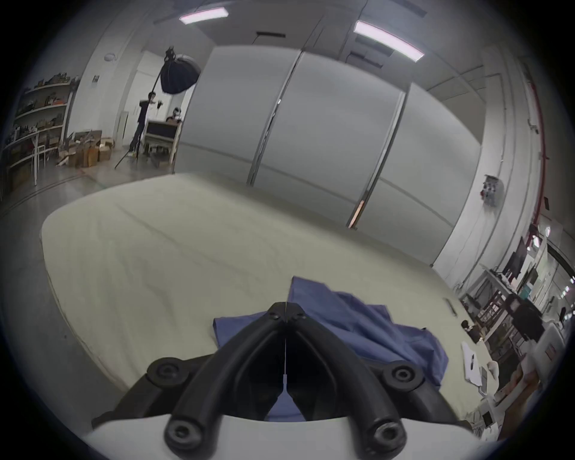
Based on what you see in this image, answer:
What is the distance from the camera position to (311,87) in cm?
112.0

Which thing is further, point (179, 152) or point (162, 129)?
point (162, 129)

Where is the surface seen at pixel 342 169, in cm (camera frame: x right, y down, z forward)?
(47.0, -52.3, 135.7)

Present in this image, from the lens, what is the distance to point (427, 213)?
133.8 centimetres

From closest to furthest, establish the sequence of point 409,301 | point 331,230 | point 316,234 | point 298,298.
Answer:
point 298,298 → point 409,301 → point 316,234 → point 331,230

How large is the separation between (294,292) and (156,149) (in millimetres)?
5346

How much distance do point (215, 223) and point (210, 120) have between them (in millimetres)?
1413

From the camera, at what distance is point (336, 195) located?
4.743ft

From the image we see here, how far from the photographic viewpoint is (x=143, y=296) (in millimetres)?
227

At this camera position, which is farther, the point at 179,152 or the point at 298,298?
the point at 179,152

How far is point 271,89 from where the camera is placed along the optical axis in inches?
45.76

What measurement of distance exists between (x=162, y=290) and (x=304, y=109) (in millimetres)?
1541

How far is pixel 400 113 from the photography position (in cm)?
106.3

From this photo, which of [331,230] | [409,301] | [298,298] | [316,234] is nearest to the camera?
[298,298]

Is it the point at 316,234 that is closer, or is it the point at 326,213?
the point at 316,234

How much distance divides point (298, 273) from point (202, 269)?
25.7 cm

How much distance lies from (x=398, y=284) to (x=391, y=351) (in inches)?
18.45

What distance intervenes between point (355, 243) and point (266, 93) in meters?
1.43

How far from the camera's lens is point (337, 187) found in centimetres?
142.0

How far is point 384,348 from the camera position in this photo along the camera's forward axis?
24.2 cm

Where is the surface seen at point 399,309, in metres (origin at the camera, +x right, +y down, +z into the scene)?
(0.388, 0.271, 0.465)

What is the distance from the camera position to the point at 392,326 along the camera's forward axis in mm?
345

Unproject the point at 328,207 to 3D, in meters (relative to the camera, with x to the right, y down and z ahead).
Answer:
(0.372, -0.206, 1.497)
